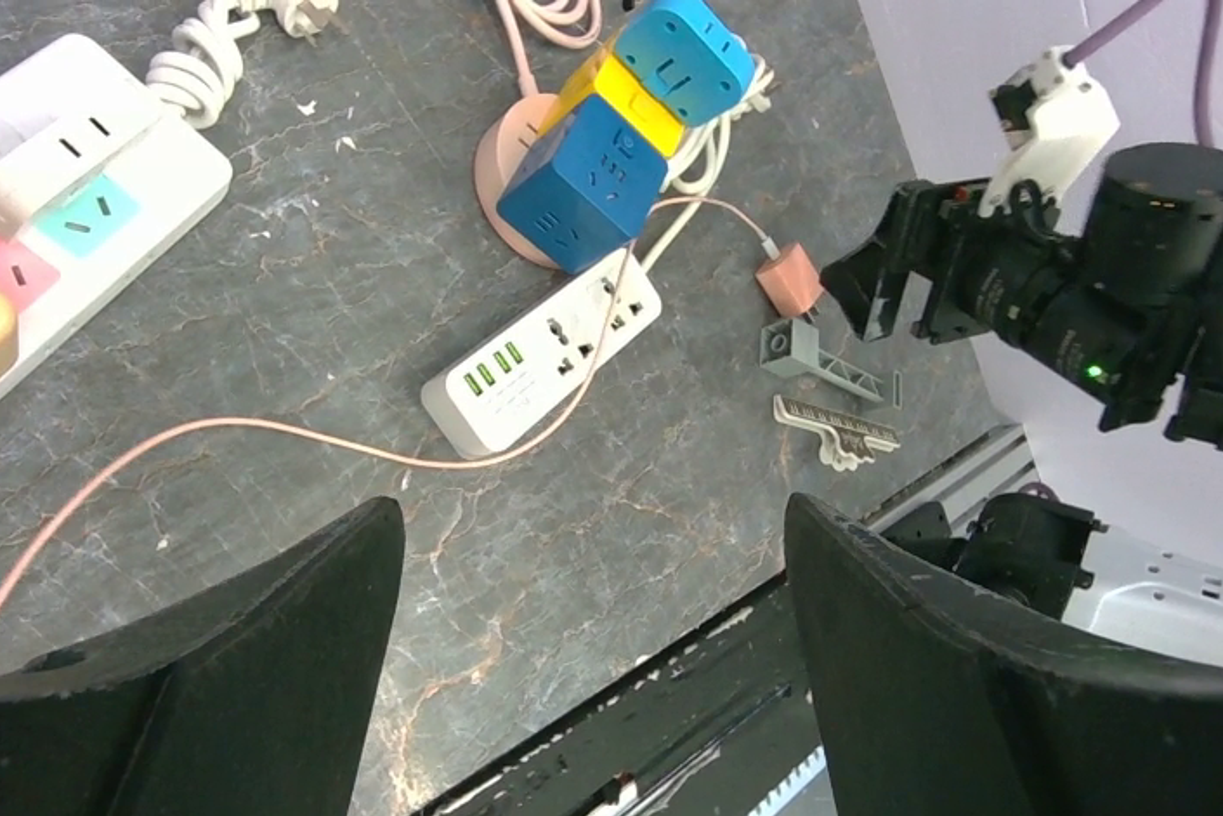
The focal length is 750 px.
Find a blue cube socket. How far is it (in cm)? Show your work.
Location: (580, 191)
Opposite edges: (533, 241), (639, 136)
Apparent size = √((639 - 533)² + (241 - 136)²) = 149 px
Real size ≈ 7.9 cm
Distance from the camera = focal length · real size / apparent size = 750 · 7.9 / 149 = 39.8 cm
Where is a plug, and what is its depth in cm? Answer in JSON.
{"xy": [49, 169], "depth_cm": 24.1}
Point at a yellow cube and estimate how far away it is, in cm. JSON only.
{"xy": [601, 78], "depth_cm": 39.3}
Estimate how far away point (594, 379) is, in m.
0.465
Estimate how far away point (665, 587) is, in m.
0.470
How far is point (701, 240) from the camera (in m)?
0.546
